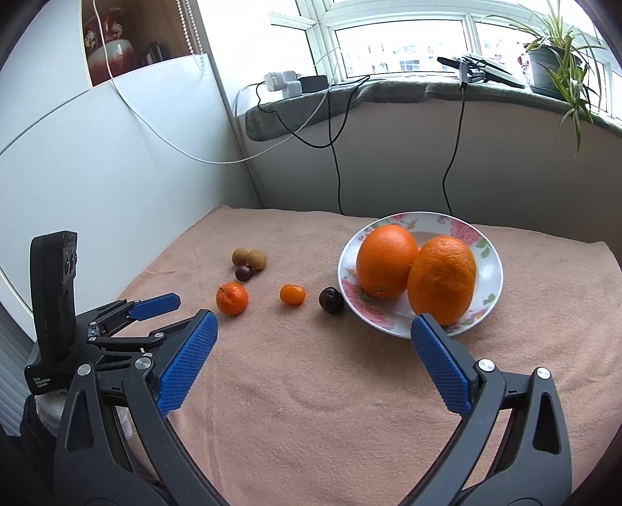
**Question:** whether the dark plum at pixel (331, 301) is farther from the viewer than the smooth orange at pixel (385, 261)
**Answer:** Yes.

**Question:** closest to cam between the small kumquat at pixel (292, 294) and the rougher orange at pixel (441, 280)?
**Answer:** The rougher orange.

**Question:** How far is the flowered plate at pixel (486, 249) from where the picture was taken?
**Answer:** 21.4 cm.

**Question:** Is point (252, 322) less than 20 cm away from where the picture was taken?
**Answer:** No.

